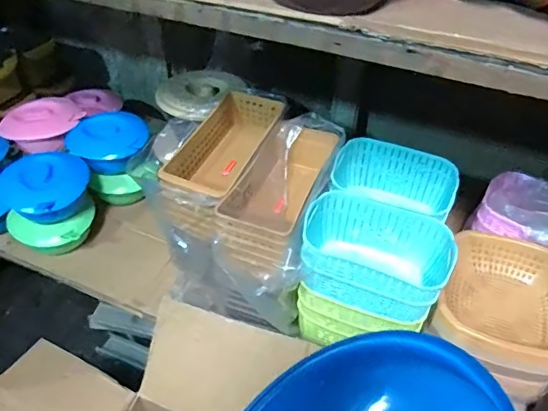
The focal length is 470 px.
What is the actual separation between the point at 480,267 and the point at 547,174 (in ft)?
1.326

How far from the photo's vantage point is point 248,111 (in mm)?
1012

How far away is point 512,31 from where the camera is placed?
631 millimetres

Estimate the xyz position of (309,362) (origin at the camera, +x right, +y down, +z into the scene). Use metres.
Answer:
(0.030, 0.132, 0.397)

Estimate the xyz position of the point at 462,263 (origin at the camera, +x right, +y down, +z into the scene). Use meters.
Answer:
(0.363, 0.111, 0.900)

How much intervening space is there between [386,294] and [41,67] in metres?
1.167

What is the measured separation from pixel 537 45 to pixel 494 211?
403 millimetres

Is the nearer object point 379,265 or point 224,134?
point 379,265

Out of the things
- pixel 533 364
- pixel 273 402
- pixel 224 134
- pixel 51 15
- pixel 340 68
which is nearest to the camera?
pixel 273 402

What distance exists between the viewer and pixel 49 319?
1501mm

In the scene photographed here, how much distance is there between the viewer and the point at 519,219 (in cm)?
88.4

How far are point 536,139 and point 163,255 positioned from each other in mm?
938

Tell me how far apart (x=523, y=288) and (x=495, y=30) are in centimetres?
48.0

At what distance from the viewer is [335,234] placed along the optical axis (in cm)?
89.2

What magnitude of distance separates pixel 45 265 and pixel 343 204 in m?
0.716

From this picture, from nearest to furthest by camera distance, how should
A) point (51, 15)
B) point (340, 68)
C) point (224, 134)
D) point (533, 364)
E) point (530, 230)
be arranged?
point (533, 364) < point (530, 230) < point (224, 134) < point (340, 68) < point (51, 15)

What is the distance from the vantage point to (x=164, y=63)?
1.554 meters

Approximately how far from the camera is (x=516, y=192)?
3.161ft

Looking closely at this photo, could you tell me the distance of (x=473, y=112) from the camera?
1205mm

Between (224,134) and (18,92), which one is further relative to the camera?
(18,92)

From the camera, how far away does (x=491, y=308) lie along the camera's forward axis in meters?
0.861

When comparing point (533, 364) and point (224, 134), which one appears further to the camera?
point (224, 134)

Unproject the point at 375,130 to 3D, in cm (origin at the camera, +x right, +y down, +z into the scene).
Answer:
(28.8, -21.1, 132.7)
